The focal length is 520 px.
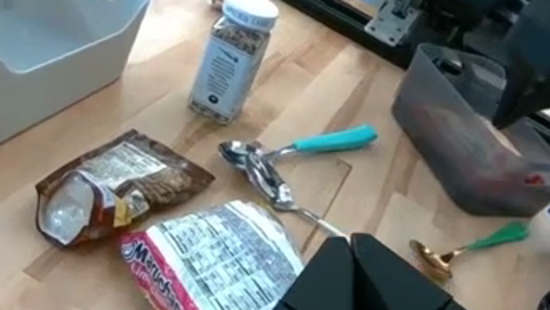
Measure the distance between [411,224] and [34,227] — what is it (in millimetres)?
299

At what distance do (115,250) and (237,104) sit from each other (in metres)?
0.18

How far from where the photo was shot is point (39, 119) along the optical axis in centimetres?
37.8

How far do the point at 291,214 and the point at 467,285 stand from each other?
158mm

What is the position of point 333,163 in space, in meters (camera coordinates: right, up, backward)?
(0.055, -0.008, -0.480)

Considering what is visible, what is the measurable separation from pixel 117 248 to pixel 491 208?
1.165 ft

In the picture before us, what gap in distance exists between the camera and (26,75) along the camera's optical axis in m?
0.33

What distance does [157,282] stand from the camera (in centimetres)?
28.1

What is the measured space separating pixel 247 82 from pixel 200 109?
0.05m

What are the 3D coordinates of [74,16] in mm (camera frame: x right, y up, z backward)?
(-176, 122, -466)

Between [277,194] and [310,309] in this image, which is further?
[277,194]

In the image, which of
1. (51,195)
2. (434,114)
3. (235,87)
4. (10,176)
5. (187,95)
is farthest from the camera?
(434,114)

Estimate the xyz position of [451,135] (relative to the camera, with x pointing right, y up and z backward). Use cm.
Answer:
(17.4, 2.0, -50.3)

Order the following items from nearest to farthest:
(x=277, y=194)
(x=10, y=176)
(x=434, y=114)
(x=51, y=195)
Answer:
(x=51, y=195) < (x=10, y=176) < (x=277, y=194) < (x=434, y=114)

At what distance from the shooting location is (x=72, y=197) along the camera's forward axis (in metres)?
0.31

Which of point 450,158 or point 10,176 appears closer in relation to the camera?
point 10,176

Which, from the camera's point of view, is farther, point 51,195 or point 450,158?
point 450,158

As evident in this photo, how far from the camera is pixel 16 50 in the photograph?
43.5cm

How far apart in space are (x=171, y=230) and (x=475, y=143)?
1.013 ft

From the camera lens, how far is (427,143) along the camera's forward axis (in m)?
0.54

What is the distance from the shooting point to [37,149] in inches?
14.34

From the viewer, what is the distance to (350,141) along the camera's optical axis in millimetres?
500

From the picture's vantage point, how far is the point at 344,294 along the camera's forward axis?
76 millimetres
